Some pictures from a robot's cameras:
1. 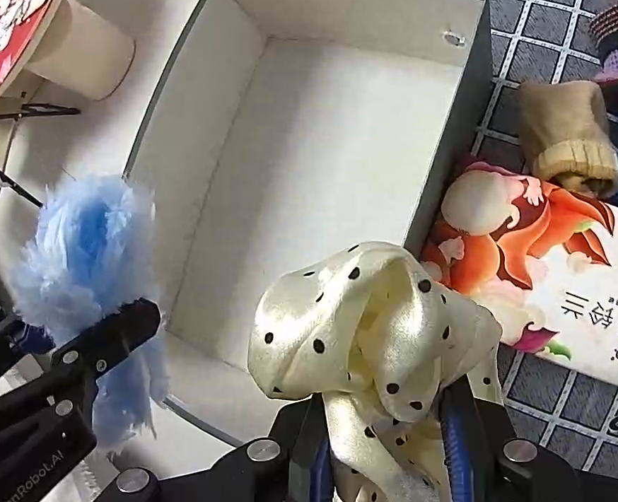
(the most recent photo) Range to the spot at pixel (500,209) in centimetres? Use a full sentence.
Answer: The spot at pixel (500,209) is at a depth of 21.2 cm.
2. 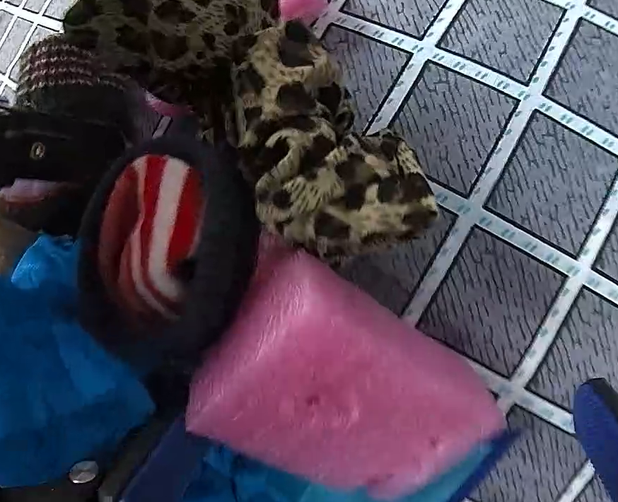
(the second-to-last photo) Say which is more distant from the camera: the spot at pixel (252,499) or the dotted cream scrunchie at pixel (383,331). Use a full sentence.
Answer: Looking at the spot at pixel (252,499) and the dotted cream scrunchie at pixel (383,331), the one further back is the dotted cream scrunchie at pixel (383,331).
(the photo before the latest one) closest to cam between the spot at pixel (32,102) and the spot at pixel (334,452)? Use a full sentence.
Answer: Between the spot at pixel (32,102) and the spot at pixel (334,452), the one closer to the camera is the spot at pixel (334,452).
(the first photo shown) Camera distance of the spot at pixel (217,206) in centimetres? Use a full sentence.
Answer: From where the picture was taken, the spot at pixel (217,206) is about 36.3 cm away.
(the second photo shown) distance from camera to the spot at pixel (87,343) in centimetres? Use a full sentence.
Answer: The spot at pixel (87,343) appears at a camera distance of 9.2 cm.
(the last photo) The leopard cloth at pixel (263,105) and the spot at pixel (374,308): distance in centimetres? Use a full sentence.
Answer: From the leopard cloth at pixel (263,105) to the spot at pixel (374,308) it is 5.0 cm.
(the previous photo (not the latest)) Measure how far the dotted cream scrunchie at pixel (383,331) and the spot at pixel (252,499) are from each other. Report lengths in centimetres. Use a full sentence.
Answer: In the real scene, the dotted cream scrunchie at pixel (383,331) and the spot at pixel (252,499) are separated by 4.7 cm, point to point.
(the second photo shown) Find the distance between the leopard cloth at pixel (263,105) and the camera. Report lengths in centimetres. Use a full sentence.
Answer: The leopard cloth at pixel (263,105) has a depth from the camera of 8.1 cm.
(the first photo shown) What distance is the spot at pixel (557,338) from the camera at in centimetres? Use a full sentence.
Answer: The distance from the camera to the spot at pixel (557,338) comes out to 19.2 cm.
